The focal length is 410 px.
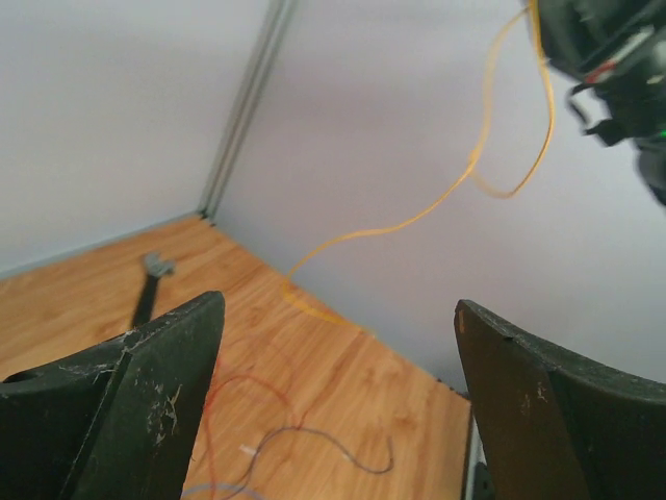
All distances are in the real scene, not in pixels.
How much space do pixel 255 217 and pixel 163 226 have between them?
20.5cm

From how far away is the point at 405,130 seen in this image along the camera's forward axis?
766 mm

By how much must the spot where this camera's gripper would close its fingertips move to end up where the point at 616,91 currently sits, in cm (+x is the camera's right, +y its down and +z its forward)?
(24.2, -16.0, 20.0)

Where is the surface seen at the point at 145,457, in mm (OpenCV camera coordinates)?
(-44, 47, 92)

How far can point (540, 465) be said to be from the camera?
0.08 meters

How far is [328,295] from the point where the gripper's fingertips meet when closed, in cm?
78.4

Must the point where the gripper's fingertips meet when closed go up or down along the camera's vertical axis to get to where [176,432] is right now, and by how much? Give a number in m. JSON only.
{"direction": "down", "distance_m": 0.030}

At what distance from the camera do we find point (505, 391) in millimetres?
102

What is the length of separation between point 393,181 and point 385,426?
446 mm

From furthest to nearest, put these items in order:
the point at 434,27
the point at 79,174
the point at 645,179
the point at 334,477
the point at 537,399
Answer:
the point at 434,27 > the point at 79,174 > the point at 334,477 > the point at 645,179 > the point at 537,399

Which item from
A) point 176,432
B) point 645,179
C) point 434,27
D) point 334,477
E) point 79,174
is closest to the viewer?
point 176,432

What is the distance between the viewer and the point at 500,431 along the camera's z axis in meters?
0.10

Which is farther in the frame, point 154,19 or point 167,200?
point 167,200

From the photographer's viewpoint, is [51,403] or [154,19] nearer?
[51,403]

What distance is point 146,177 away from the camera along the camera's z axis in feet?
2.43

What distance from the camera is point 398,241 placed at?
83.3cm

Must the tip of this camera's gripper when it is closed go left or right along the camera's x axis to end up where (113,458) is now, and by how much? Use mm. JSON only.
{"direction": "left", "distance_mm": 44}

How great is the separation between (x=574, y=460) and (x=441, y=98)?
74.2 cm

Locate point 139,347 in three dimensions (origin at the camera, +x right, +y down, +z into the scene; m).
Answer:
(-0.046, 0.022, 0.094)

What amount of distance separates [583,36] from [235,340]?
587 mm

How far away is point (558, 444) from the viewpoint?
78 millimetres

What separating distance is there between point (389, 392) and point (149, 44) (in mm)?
677

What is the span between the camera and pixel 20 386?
6.5cm

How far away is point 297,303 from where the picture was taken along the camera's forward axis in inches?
32.20

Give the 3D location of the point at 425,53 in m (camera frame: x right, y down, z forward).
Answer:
(0.152, -0.355, 0.717)

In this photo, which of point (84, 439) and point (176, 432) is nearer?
point (84, 439)

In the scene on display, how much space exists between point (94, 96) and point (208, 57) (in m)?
0.23
